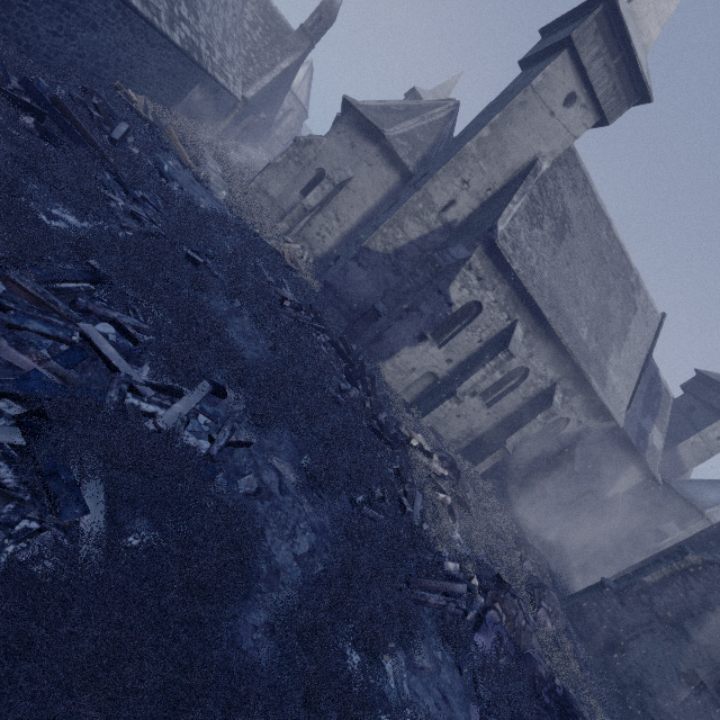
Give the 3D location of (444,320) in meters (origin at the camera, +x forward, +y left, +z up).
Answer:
(15.88, -3.75, 1.76)

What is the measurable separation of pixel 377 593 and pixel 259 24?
116 ft

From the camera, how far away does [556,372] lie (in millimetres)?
17359

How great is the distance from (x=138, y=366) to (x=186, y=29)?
16547 mm

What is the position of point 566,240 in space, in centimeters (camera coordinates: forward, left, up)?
(1642, -942, 547)

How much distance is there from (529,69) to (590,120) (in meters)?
3.71

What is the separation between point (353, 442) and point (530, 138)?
577 inches

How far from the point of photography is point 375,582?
5.82m

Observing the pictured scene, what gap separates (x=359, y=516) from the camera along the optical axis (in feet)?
22.3

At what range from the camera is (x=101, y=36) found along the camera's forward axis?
34.5 feet

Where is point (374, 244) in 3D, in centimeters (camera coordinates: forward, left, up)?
(1608, -63, 515)

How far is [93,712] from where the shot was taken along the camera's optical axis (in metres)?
2.43

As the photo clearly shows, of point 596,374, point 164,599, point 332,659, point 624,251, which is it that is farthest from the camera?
point 624,251

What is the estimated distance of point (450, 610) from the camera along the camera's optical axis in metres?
7.11

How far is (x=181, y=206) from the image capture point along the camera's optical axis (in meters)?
10.3

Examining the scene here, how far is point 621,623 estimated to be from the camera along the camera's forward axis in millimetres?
12547

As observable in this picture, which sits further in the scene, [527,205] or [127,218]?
[527,205]

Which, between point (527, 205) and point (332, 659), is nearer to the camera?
point (332, 659)

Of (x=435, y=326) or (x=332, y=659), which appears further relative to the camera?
(x=435, y=326)

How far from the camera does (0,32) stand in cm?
808

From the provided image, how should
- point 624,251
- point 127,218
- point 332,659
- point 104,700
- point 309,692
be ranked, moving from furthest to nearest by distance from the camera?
point 624,251
point 127,218
point 332,659
point 309,692
point 104,700

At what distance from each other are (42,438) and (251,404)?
324cm

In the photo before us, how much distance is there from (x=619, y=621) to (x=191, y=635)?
15600 millimetres
